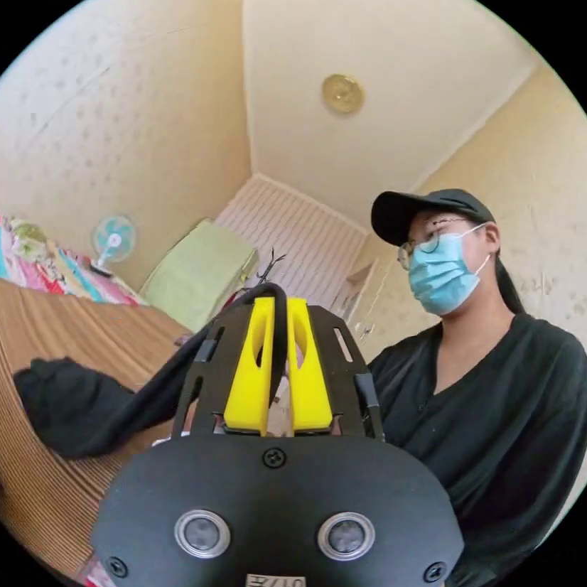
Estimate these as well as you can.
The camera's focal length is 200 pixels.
Which is more close to camera, the point at 119,248 or the point at 330,219? Answer: the point at 119,248
Could you figure out which of the point at 305,243 and the point at 205,235 is farther away? Answer: the point at 305,243
From where this photo was taken, how far away is the point at 154,241? I need it in m. No need to be exact. Answer: approximately 2.0 metres
is the camera less than 4 metres away from the point at 175,295 Answer: yep
what depth is the point at 323,251 at
I need it in m. No need to be exact. Answer: approximately 3.1 metres
Estimate, in the real 3D scene, the distance from the point at 154,241 to the point at 119,248. I need it in m. No need to be exact. Answer: approximately 0.9 metres
What distance is there between the point at 330,219 and the point at 205,235? I need it in m. No need to be exact. Answer: approximately 2.0 metres
